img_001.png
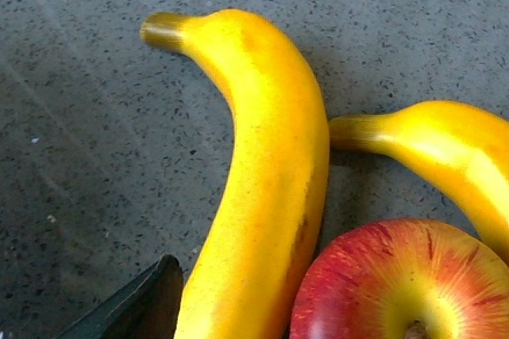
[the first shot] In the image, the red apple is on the right.
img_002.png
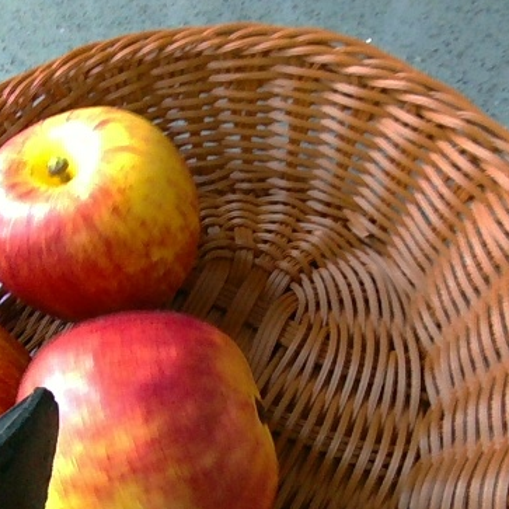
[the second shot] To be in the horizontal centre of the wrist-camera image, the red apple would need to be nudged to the right.
